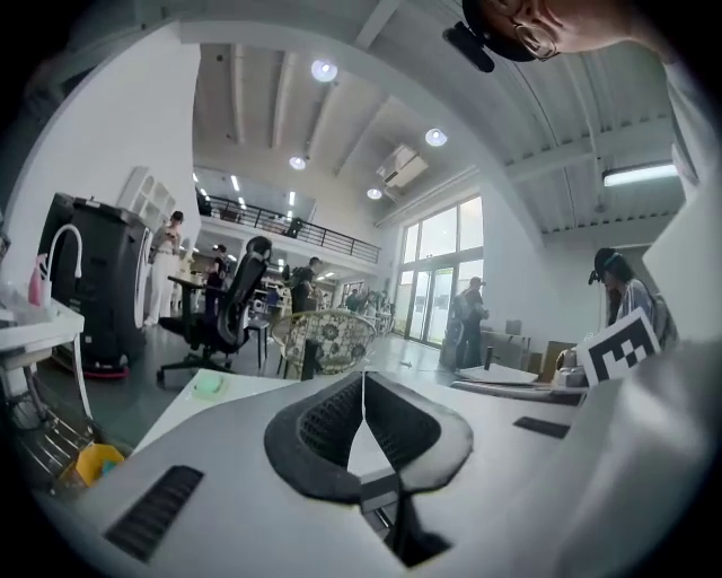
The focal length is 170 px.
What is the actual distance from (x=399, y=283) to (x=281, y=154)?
6241 millimetres

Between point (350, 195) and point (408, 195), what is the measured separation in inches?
86.66

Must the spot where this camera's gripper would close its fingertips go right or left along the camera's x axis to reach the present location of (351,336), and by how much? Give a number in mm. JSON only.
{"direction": "left", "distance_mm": 51}

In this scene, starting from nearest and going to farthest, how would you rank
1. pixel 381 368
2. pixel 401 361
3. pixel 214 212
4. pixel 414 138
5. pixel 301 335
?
pixel 301 335, pixel 381 368, pixel 401 361, pixel 414 138, pixel 214 212

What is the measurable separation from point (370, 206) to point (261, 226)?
164.16 inches

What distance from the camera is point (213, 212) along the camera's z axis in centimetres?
432.2

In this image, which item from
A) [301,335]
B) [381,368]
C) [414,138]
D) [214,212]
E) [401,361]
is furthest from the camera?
[214,212]

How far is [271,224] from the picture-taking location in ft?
17.133

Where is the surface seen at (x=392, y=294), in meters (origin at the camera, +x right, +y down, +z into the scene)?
(1.074, 0.172, 5.888)

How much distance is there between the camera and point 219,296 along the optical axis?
4.091 feet

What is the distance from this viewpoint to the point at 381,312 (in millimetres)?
5336

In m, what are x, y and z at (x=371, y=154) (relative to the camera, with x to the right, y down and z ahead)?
(0.329, -4.269, 4.551)

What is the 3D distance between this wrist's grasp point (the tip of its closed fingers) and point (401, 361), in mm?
3016

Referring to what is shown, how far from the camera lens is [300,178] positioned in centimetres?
516.0

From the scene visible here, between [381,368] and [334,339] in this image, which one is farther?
[381,368]

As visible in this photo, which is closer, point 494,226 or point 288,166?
point 494,226

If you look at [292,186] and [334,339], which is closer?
[334,339]

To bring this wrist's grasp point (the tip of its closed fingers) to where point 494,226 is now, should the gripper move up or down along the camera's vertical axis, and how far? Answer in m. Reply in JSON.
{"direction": "up", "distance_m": 1.440}

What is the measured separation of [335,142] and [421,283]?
5.292 metres

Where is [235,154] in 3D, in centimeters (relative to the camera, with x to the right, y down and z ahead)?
(-420.0, -451.3, 400.3)

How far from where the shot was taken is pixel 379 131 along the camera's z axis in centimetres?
373.8

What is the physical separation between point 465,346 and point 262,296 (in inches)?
213.30

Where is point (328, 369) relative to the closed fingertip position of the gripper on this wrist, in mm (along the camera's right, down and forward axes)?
(-161, 328, 645)

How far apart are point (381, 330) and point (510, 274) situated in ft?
12.807

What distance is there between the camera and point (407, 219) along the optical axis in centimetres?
587.7

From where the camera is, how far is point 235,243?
4.701m

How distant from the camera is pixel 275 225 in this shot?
5.287 metres
